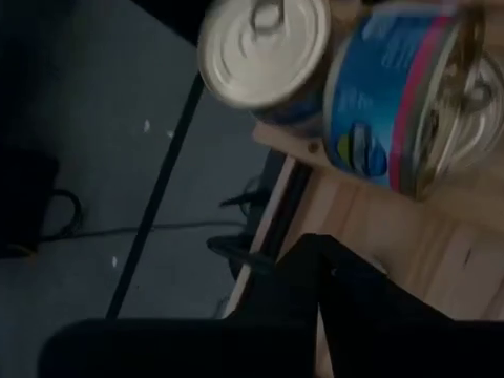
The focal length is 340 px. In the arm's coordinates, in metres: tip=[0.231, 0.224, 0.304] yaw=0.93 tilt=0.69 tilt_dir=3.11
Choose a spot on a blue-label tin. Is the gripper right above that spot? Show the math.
Blue-label tin: at (399, 100)
Where the gripper would land: (418, 256)
Gap right in the image ≈ 0.025 m (as if seen from straight overhead; perspective puts the point's pixel left of the landing spot)
Gap up in the image ≈ 0.055 m
Image right, in the arm's axes = (cos(yaw), sin(yaw)) = (cos(0.93), sin(0.93)) = (0.598, 0.802)
Image up, in the arm's axes = (-sin(yaw), cos(yaw)) = (-0.802, 0.598)
Move = gap right × image right + gap up × image up = 0.025 × (0.598, 0.802) + 0.055 × (-0.802, 0.598) = (-0.029, 0.053) m
New position = tip + move = (0.231, 0.224) + (-0.029, 0.053) = (0.202, 0.277) m
Distance to move = √((-0.029)² + 0.053²) = 0.060 m
Lined up (within 0.02 m)? 0.060 ≥ 0.02, so no
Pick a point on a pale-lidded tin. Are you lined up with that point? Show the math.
Pale-lidded tin: at (266, 53)
Where the gripper would land: (418, 256)
Gap right in the image ≈ -0.050 m
Gap up in the image ≈ 0.115 m
Image right, in the arm's axes = (cos(yaw), sin(yaw)) = (cos(0.93), sin(0.93)) = (0.598, 0.802)
Image up, in the arm's axes = (-sin(yaw), cos(yaw)) = (-0.802, 0.598)
Move = gap right × image right + gap up × image up = -0.050 × (0.598, 0.802) + 0.115 × (-0.802, 0.598) = (-0.122, 0.029) m
New position = tip + move = (0.231, 0.224) + (-0.122, 0.029) = (0.109, 0.253) m
Distance to move = √((-0.122)² + 0.029²) = 0.125 m
Lined up (within 0.02 m)? 0.125 ≥ 0.02, so no
